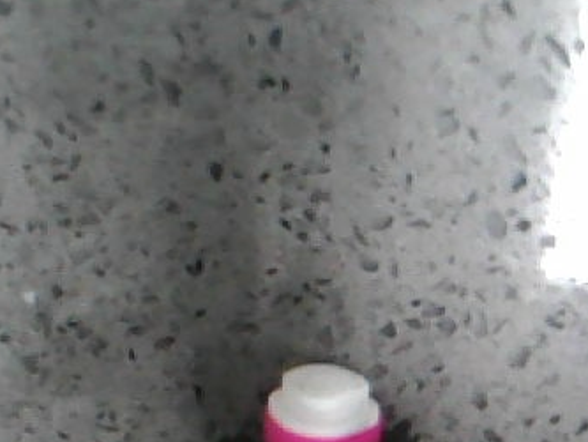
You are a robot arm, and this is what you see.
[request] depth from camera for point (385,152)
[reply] 11.8 centimeters.
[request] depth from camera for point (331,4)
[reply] 11.6 centimeters.
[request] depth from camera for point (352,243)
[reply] 12.0 centimeters.
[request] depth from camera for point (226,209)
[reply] 12.2 centimeters.
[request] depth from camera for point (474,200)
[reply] 11.7 centimeters.
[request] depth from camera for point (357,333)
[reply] 12.2 centimeters.
